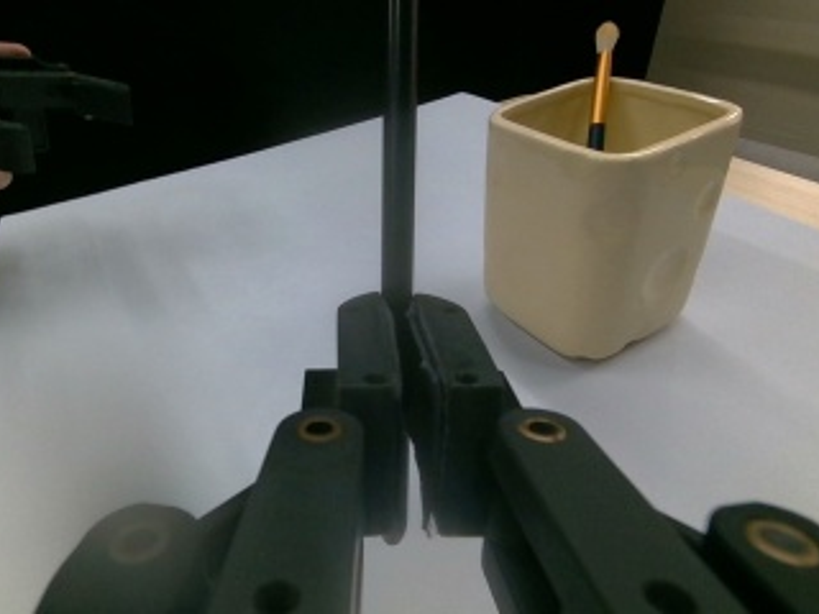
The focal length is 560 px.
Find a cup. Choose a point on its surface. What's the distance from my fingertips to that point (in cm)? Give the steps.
Where the fingertips would meet: at (391, 337), depth ≈ 11.2 cm
Cup: at (597, 216), depth ≈ 21.9 cm
Forward = object depth - fingertip depth = 21.9 - 11.2 = 10.7 cm
Right of the fingertips ≈ 9.0 cm
Down from the fingertips ≈ -4.2 cm
Straight-line distance = √(forward² + right² + down²) = √(10.7² + 9.0² + (-4.2)²) = 14.6 cm
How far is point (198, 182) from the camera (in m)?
0.52
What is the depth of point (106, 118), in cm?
35.5
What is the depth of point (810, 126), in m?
1.20
